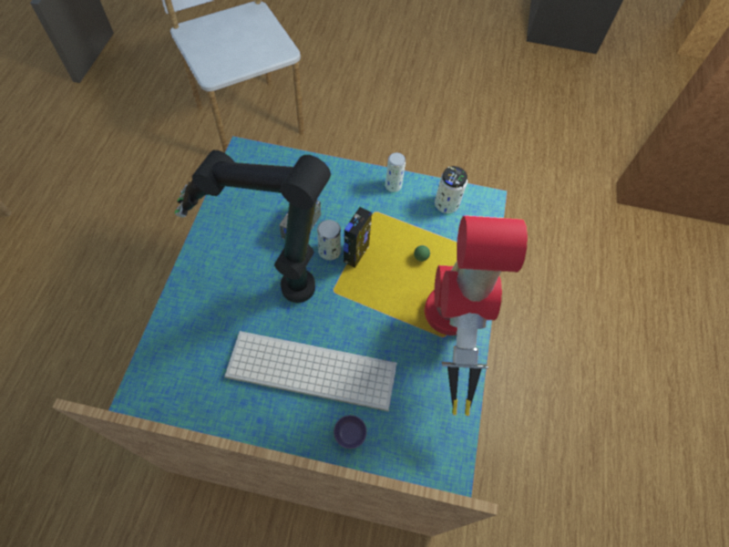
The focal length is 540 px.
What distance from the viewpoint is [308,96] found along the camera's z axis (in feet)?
9.139

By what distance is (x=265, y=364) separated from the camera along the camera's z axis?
142.1cm

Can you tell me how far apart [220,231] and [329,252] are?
0.347m

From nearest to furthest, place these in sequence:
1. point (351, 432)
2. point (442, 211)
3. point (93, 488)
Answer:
point (351, 432) < point (442, 211) < point (93, 488)

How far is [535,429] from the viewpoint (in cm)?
201.5

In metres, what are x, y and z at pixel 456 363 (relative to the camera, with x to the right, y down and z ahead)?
(0.215, 0.209, 1.257)

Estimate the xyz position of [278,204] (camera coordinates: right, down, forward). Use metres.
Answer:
(-0.269, -0.215, 1.686)

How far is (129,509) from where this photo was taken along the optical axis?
1830 millimetres

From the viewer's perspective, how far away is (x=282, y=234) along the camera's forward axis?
5.265 feet

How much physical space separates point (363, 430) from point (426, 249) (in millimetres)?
545

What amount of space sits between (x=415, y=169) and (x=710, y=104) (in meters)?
1.196

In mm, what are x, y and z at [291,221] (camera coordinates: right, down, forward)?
(-162, -114, 1192)

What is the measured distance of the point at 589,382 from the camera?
6.930ft

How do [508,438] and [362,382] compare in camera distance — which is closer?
[362,382]

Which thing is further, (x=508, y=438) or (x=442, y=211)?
(x=508, y=438)

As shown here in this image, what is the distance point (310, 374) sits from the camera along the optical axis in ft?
4.645

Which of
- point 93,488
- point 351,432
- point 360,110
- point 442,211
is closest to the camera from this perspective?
point 351,432

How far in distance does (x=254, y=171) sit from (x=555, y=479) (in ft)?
5.043

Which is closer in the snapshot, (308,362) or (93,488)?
(308,362)

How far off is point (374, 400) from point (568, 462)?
3.238 feet

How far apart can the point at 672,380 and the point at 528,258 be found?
735 mm

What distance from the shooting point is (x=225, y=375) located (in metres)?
1.405

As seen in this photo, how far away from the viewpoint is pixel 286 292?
1.504 meters
